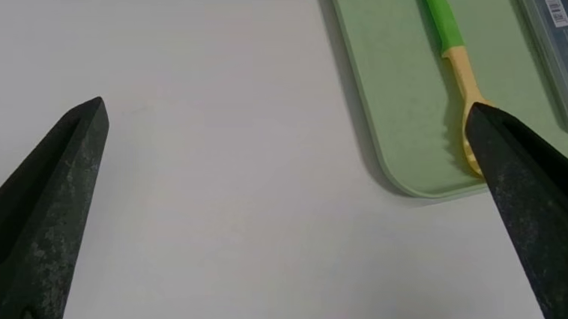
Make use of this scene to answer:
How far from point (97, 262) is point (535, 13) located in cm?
35.8

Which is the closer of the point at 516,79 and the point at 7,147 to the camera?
the point at 7,147

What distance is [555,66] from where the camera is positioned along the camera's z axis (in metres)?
0.365

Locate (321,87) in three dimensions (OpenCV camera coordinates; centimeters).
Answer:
(2.5, -5.0, 33.4)

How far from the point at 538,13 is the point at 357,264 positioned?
0.782 ft

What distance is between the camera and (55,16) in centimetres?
30.4

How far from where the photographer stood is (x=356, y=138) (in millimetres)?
331

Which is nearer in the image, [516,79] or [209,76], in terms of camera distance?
[209,76]

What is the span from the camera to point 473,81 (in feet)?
1.133

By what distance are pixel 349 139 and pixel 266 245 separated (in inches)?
3.59

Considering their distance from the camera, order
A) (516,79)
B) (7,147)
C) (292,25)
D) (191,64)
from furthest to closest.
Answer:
(516,79) → (292,25) → (191,64) → (7,147)

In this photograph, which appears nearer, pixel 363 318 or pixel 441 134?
pixel 363 318

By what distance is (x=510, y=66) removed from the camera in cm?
37.0

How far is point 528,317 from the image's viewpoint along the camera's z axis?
1.077 feet

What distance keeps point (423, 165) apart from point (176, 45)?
18.6 centimetres

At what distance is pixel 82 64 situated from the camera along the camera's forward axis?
30.1 centimetres

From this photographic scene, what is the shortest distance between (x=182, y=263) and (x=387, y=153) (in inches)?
5.99

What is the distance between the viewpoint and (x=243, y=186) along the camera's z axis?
306 mm

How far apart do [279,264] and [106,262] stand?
10.3 centimetres

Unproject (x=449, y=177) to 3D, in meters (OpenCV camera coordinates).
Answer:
(0.112, 0.012, 0.338)

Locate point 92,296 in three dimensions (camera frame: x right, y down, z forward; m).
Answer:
(-0.109, 0.078, 0.272)

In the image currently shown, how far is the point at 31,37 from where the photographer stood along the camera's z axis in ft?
0.976

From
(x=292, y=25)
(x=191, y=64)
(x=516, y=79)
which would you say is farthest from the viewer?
(x=516, y=79)
